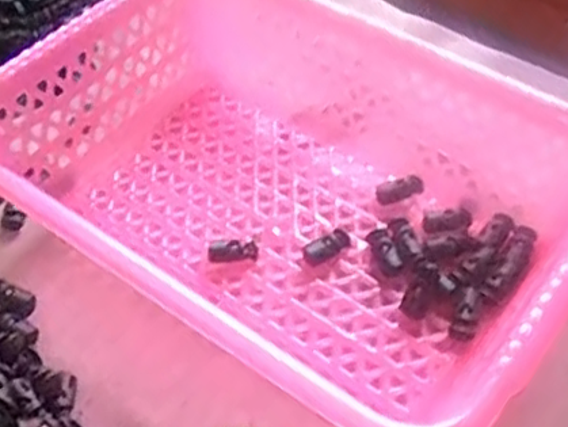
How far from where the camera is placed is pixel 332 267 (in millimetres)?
441

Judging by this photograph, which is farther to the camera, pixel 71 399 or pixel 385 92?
pixel 385 92

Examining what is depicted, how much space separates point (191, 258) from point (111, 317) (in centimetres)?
5.4

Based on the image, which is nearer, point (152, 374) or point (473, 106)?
point (152, 374)

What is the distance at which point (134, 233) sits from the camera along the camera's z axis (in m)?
0.454

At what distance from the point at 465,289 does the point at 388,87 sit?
5.16 inches

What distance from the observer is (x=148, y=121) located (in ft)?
1.688

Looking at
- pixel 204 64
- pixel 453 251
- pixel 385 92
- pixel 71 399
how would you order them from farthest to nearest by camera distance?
pixel 204 64 > pixel 385 92 > pixel 453 251 > pixel 71 399

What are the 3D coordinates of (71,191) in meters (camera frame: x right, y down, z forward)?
(-0.127, -0.013, 0.473)

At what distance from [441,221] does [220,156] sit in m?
0.143

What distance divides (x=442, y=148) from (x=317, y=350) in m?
0.146

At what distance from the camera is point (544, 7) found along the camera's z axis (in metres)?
1.415

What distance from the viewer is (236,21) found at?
505mm

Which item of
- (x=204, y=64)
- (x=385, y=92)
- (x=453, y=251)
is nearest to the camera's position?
(x=453, y=251)

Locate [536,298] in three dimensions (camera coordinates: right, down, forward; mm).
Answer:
(106, 36, 336)

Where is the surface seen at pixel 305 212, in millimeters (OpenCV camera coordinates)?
(13, -1, 468)

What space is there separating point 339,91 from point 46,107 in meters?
0.175

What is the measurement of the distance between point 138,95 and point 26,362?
19.1 cm

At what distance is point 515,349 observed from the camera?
1.026 ft

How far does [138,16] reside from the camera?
1.604 ft

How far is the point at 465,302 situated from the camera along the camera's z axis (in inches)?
16.18

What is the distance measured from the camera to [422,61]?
447 mm

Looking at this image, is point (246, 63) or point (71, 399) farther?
point (246, 63)
